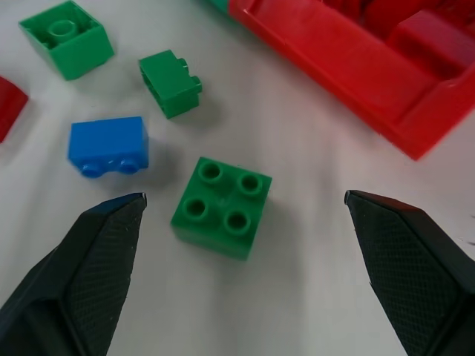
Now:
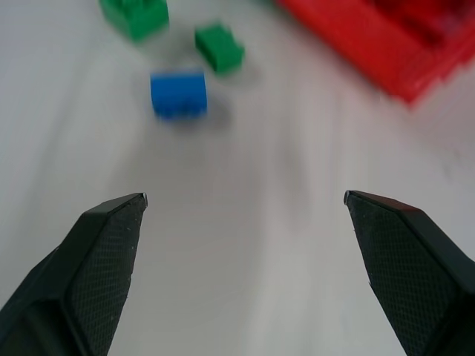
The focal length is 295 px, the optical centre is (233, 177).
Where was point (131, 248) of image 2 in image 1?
on the gripper
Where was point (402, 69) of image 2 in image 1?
[404, 104]
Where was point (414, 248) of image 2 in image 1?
on the gripper
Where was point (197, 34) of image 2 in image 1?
[140, 66]
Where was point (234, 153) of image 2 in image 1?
hidden
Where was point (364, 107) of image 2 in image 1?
[356, 150]
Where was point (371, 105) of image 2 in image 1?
[366, 147]
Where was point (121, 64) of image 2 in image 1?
[51, 106]
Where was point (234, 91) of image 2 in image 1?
[189, 135]
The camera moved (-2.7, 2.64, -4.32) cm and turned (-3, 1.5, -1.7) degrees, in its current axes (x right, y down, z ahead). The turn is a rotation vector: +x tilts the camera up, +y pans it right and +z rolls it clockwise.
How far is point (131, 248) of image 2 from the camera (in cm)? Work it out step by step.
Match in image 1: it moves with the camera, so can't triangulate
Depth by eye ~ 8.8 cm
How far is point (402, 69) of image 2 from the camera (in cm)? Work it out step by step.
Match in image 1: (404, 104)
Lens distortion: small
With the camera's turn undone = (404, 104) rotated by (3, -1.5, 1.7) degrees = (398, 94)
Shift in y = 94 - 69 = 25 px
Pixels from centre = 94 - 177 = -83 px
Depth = (focal length * move down - pixels from centre * move ahead) / shift = (295 * 2.64 - (-83) * (-4.32)) / 25 = (778.8 - 358.56) / 25 = 420.24 / 25 = 16.8 cm
